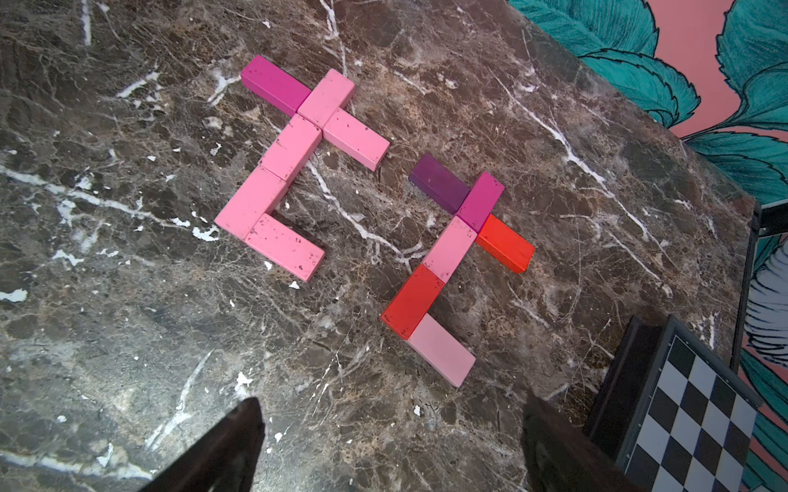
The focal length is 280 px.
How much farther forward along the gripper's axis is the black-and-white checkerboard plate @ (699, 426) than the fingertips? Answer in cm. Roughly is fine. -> 11 centimeters
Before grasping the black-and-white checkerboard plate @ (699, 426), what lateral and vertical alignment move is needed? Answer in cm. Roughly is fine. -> right 29 centimeters, down 17 centimeters
